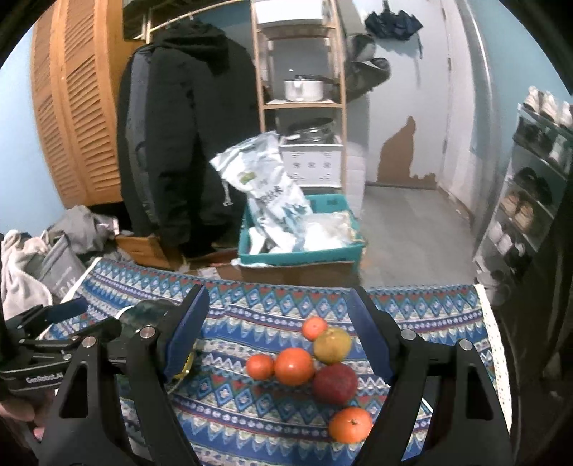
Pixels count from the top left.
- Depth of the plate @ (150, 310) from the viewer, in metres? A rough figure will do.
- 0.41 m
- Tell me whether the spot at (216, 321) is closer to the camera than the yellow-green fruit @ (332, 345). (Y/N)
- N
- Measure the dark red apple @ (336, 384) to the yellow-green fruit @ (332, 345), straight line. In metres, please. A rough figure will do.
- 0.06 m
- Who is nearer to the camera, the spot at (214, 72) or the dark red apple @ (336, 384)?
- the dark red apple @ (336, 384)
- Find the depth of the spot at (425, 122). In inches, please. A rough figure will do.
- 48 in
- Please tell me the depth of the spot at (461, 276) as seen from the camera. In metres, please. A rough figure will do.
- 0.82 m
